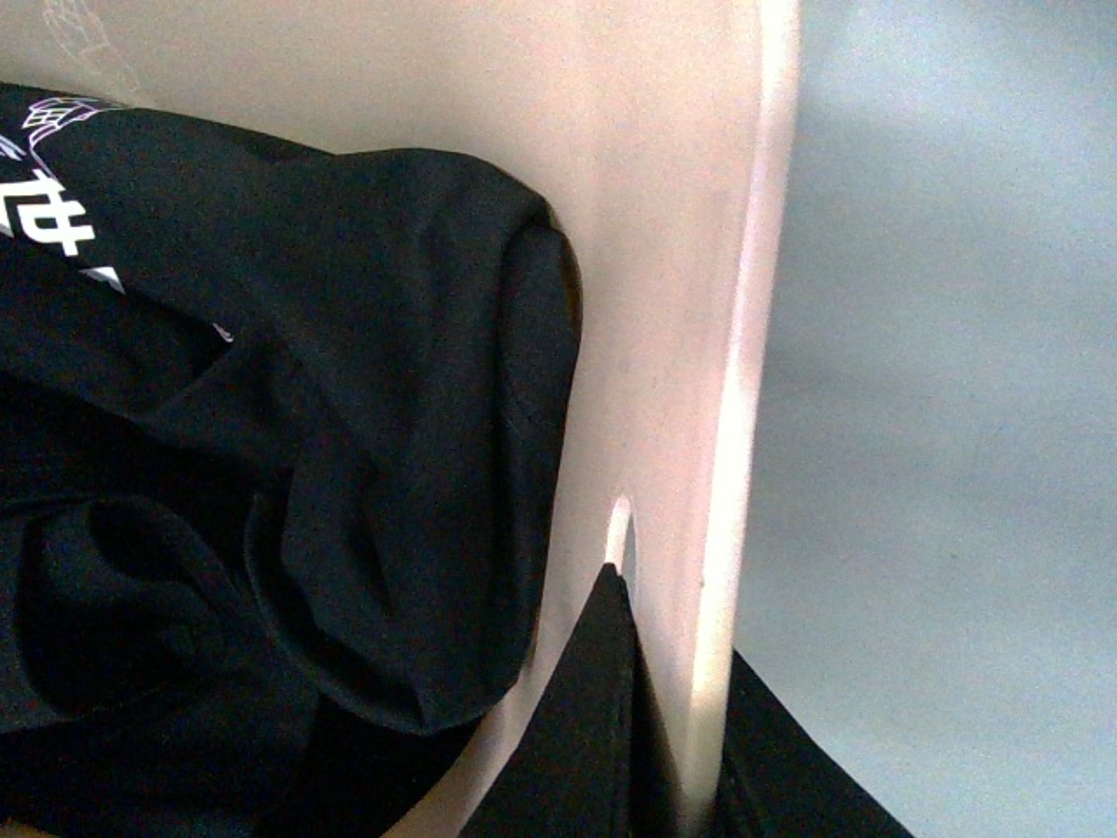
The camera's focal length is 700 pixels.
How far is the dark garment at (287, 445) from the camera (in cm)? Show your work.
Actual size ≈ 21.2 cm
Opposite edges: (287, 144), (287, 783)
Apparent size = 783 - 144 = 639 px
Distance from the camera = focal length * actual size / apparent size = 700 * 21.2 / 639 = 23.2 cm
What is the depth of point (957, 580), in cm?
30.2
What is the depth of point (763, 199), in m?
0.067
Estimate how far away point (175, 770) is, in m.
0.232
